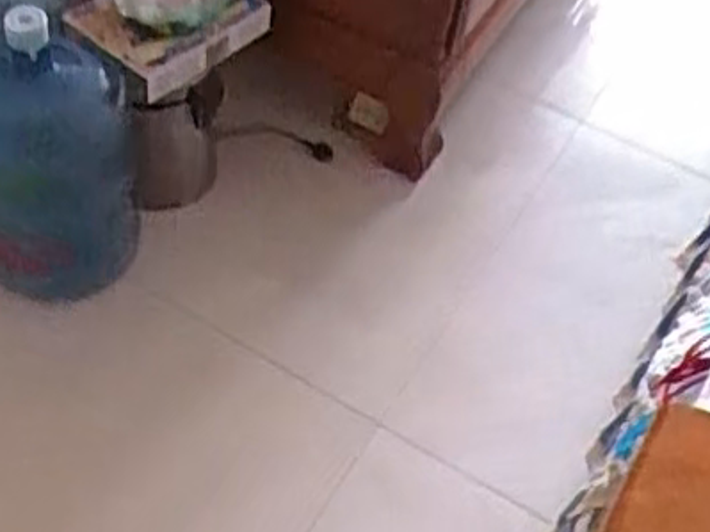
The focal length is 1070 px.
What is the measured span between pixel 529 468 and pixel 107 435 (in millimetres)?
714

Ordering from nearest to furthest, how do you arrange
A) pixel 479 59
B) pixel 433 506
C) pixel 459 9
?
pixel 433 506 < pixel 459 9 < pixel 479 59

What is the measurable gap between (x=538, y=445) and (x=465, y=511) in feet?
0.800

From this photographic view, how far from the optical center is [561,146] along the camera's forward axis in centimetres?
190.1

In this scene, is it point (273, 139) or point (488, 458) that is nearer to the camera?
point (488, 458)

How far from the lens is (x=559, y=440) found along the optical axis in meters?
1.704

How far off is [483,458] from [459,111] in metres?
0.596

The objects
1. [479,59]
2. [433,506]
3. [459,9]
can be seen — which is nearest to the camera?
[433,506]

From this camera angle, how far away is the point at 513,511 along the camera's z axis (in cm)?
150.3

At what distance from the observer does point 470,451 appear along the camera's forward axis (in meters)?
1.736

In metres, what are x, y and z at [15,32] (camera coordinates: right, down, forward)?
(-0.488, -0.335, 1.498)

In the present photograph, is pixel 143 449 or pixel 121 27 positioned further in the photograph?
pixel 143 449

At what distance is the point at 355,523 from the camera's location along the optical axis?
157.7cm

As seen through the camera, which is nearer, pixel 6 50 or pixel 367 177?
pixel 6 50

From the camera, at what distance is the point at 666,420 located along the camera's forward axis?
1006 mm

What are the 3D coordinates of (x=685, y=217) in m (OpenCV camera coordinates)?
(0.591, -0.087, 1.978)

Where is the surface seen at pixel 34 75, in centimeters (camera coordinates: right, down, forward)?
(-46.3, -27.6, 151.2)

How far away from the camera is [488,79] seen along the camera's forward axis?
1.930 m

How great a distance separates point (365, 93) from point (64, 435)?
2.668ft

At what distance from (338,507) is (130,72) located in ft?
2.420

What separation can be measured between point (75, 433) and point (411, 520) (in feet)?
2.206

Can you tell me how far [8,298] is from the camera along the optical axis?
178.1 centimetres

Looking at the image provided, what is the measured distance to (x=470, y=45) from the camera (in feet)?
6.071
